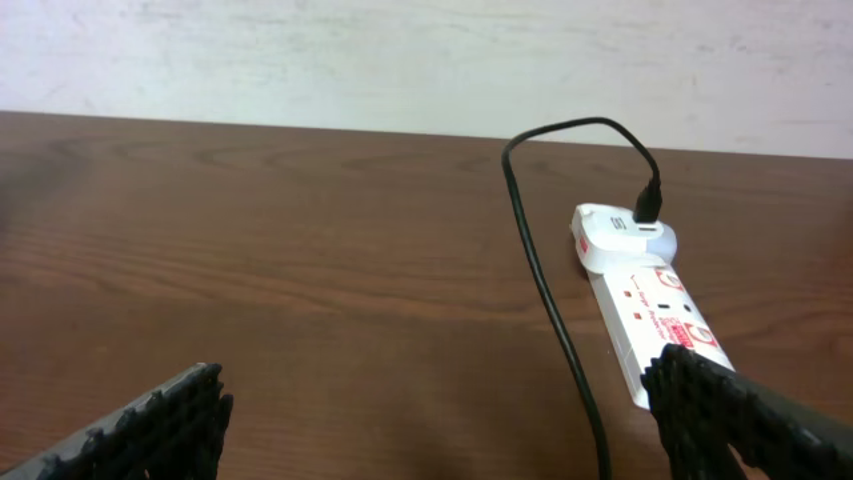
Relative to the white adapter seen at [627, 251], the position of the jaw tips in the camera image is lower.
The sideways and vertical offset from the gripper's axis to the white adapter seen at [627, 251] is 15.0 centimetres to the right and 7.1 centimetres down.
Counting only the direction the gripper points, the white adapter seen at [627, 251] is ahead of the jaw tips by 21.6 centimetres.
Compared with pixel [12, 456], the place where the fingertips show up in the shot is higher.
